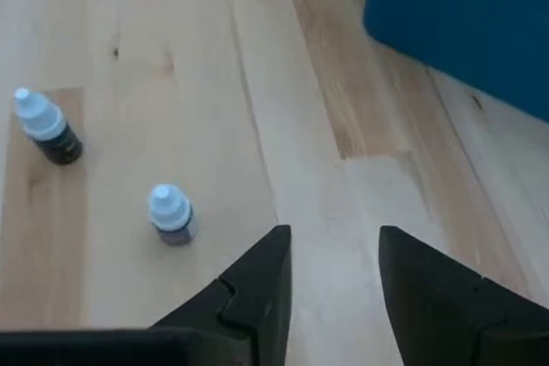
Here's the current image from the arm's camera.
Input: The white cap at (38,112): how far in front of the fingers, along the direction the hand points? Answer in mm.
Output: 85 millimeters.
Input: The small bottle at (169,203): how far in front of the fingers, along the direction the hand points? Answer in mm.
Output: 58 millimeters.
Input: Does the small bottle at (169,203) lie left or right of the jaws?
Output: Left.
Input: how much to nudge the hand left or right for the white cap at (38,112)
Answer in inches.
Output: Left 4.9 inches.
